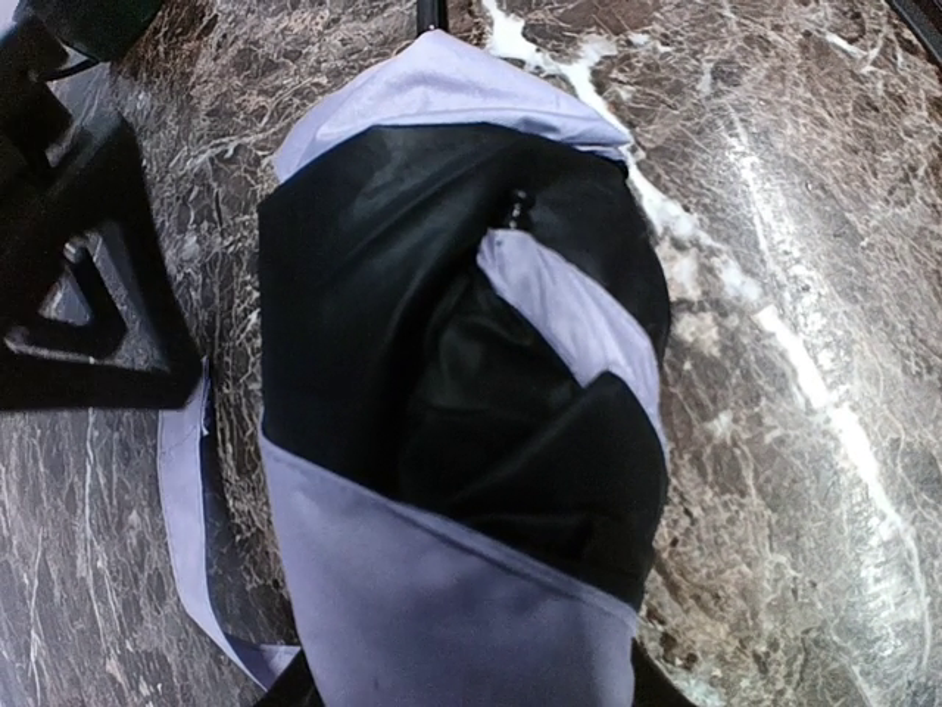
Expressed in the hand's own frame, the displacement to the bundled umbrella is 0.2 cm to the left, 6.9 cm up and 0.9 cm back.
Measured at the fingertips, my distance to the dark green mug is 37.4 cm.
